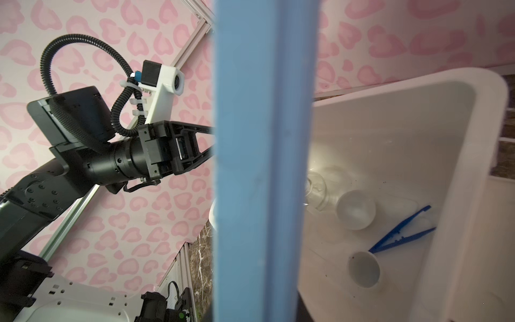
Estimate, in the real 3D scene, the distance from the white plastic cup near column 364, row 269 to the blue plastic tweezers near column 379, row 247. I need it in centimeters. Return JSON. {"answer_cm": 3.8}
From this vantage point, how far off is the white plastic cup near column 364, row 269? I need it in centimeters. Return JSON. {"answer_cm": 26.9}
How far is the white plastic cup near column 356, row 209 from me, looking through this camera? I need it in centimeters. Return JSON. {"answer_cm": 32.0}
